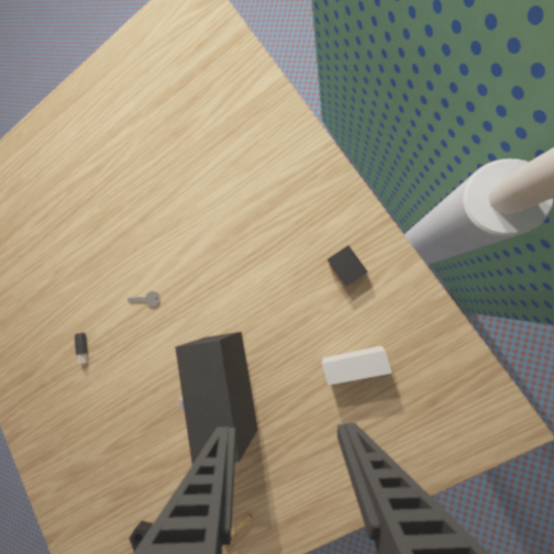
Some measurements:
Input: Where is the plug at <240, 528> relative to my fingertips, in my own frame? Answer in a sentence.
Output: For the tool tip to get to the plug at <240, 528>, move it 2.9 cm left, 37.6 cm down and 19.4 cm forward.
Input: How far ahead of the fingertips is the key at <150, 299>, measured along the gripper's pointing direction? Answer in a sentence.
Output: The axial distance from the jaws to the key at <150, 299> is 35.9 cm.
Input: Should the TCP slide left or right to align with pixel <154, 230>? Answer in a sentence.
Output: To line up with pixel <154, 230>, the gripper must shift left.
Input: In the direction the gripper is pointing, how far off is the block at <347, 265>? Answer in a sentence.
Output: In the gripper's forward direction, the gap from the tips to the block at <347, 265> measures 29.1 cm.
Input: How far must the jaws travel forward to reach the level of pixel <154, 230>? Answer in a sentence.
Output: The remaining forward travel before the fingers are even with pixel <154, 230> is 40.6 cm.
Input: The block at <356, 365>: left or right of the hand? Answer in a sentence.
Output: To line up with the block at <356, 365>, the gripper must shift right.
